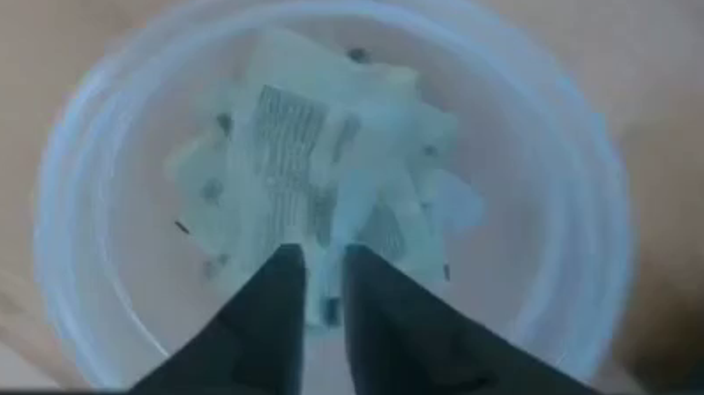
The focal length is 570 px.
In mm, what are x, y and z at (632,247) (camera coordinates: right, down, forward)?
(72, 13, 160)

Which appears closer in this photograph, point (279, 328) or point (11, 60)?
point (279, 328)

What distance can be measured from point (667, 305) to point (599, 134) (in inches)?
2.19

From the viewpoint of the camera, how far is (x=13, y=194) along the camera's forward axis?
0.152 meters

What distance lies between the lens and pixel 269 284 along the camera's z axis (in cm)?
8.1

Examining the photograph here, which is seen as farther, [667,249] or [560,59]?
[667,249]

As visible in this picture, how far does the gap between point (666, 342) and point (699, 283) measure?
0.020m

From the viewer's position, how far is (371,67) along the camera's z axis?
13.1 cm

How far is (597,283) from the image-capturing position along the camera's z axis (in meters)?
0.158

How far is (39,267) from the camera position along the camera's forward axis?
158mm

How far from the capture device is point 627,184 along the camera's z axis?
154mm

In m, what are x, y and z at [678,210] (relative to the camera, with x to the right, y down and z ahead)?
(0.082, 0.003, 0.158)

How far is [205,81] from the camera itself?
0.449 ft

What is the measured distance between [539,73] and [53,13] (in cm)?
12.0

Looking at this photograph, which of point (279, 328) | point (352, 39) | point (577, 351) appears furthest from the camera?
point (577, 351)

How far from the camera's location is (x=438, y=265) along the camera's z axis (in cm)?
14.2

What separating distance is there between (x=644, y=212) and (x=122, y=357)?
0.495 feet
